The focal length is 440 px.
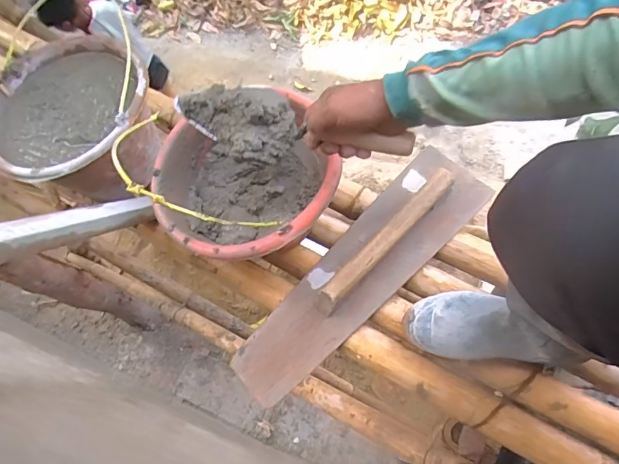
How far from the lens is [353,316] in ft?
2.46

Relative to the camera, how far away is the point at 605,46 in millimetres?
345

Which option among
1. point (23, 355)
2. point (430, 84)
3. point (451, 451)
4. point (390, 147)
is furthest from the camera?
point (23, 355)

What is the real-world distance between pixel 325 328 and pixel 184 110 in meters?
0.41

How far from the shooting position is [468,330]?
26.53 inches

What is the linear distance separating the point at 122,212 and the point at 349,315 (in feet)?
1.35

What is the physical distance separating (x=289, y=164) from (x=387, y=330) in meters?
0.33

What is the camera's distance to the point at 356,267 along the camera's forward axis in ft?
2.38

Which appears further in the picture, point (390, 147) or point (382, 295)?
point (382, 295)

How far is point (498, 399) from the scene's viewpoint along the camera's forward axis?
693 millimetres

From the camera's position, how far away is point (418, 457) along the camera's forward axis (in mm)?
795

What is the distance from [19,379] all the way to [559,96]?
2.05 metres

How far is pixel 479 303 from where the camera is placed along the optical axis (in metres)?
0.69

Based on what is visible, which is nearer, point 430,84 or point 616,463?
point 430,84

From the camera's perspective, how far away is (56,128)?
760 mm

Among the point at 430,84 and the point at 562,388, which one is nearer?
the point at 430,84

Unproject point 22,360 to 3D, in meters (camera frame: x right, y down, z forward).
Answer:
(-1.360, 0.608, 2.087)

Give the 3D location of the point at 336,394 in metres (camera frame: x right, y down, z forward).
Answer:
(0.060, 0.359, 0.972)

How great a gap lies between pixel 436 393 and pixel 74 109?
0.78 m

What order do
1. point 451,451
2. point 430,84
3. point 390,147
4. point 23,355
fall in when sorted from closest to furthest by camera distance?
point 430,84, point 390,147, point 451,451, point 23,355

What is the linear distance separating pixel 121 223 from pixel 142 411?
1699 mm

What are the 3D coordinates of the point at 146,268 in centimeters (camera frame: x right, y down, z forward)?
(-55.7, 12.7, 150.8)

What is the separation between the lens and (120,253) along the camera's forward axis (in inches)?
57.24
